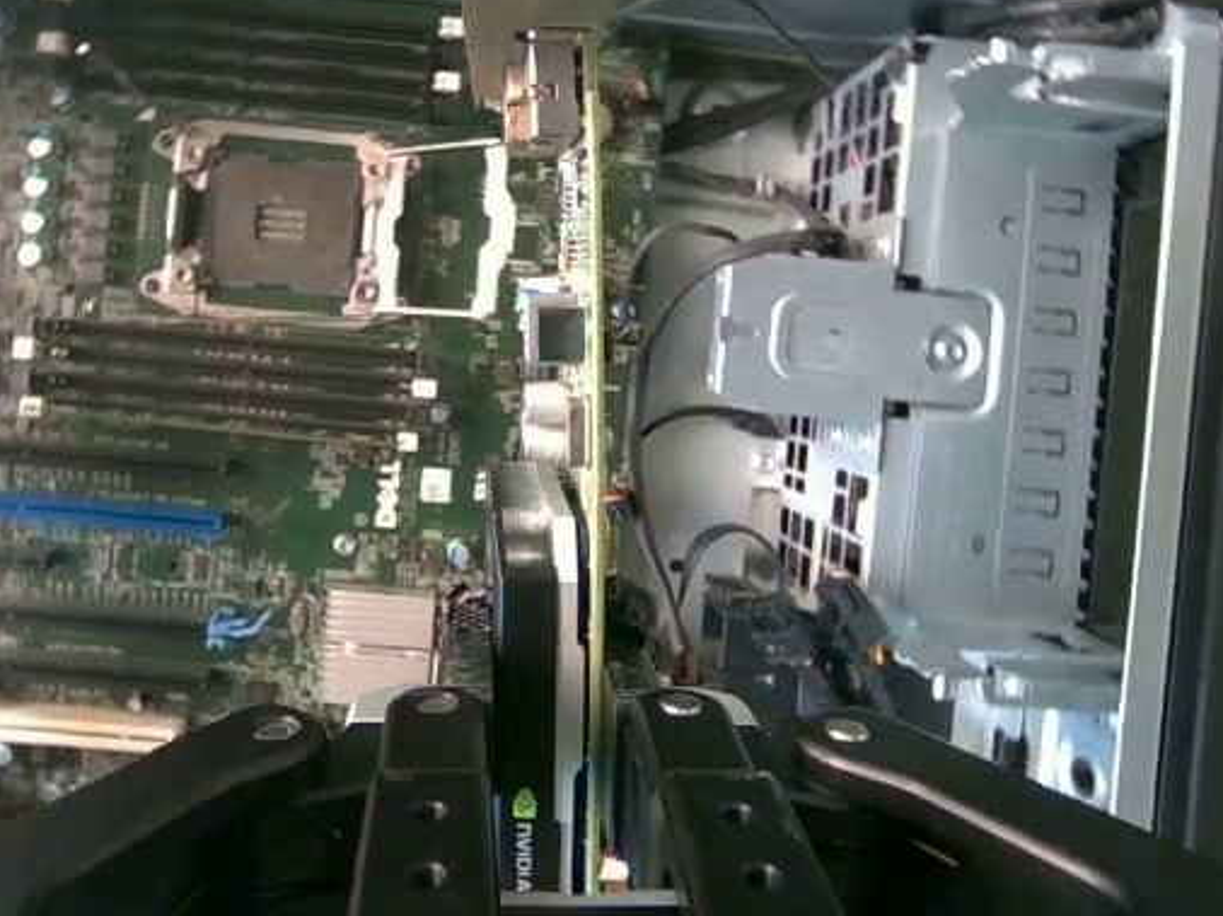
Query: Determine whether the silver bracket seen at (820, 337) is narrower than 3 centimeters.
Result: no
